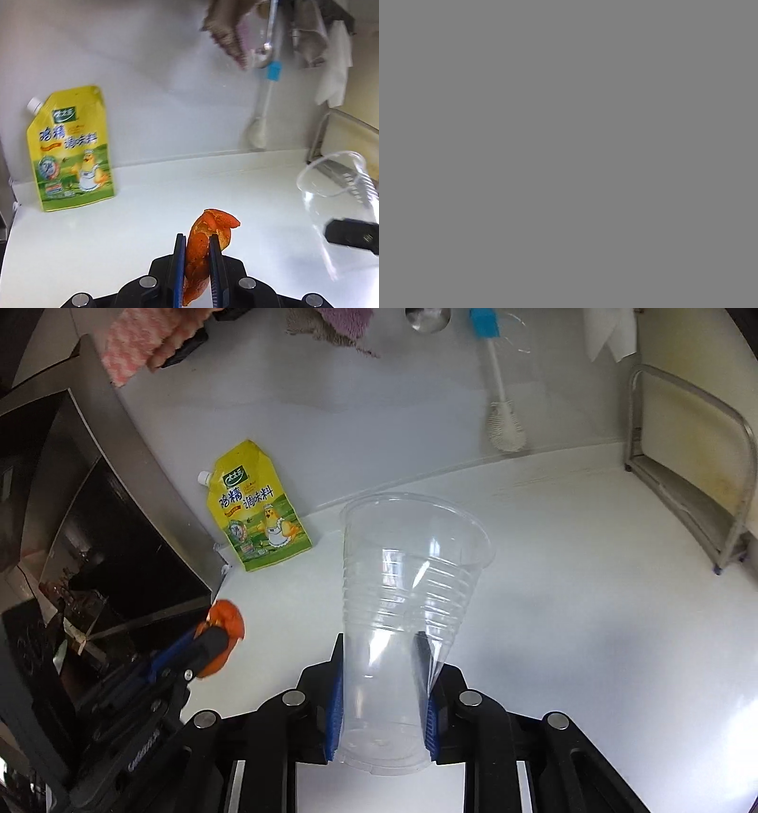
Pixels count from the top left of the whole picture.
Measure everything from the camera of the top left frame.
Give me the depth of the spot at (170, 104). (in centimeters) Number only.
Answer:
34.4
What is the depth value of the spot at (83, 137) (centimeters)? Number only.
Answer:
29.1
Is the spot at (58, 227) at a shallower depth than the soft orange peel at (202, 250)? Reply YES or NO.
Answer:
NO
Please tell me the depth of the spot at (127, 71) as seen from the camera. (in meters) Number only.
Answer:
0.297
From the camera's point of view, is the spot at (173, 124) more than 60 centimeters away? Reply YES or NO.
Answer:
NO
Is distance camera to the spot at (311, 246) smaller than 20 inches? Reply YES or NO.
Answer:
YES
